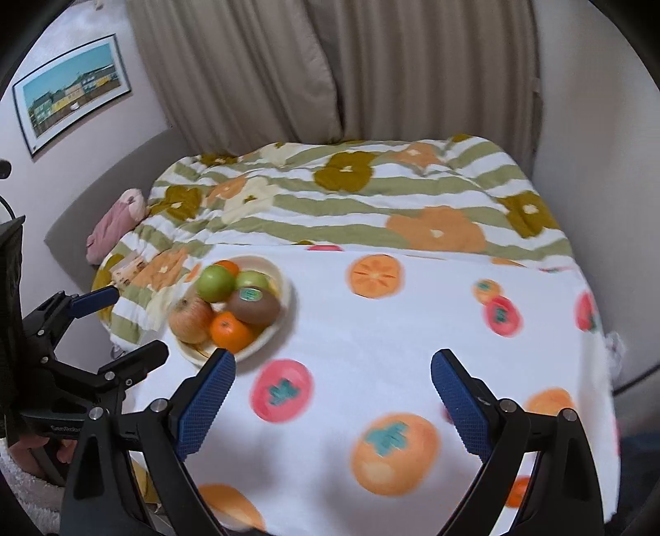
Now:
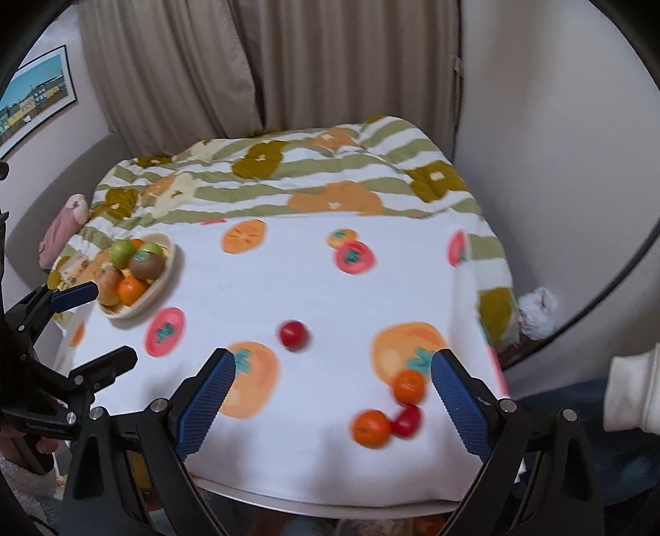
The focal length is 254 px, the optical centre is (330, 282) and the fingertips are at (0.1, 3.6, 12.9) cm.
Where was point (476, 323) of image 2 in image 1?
[608, 396]
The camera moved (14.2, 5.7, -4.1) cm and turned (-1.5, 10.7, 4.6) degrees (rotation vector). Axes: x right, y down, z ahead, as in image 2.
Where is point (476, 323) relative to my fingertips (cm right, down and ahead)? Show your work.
In image 1: (608, 396)
Lens distortion: too large to triangulate
Estimated depth ~ 21.8 cm
Right of the camera ~ 14.4 cm
Down from the camera ~ 4.0 cm
Offset = (right, down, depth) - fingertips = (14.4, 4.0, 21.8) - (0.1, 3.6, 12.9) = (14.3, 0.4, 8.9) cm
Would the fingertips close on that exact spot? no
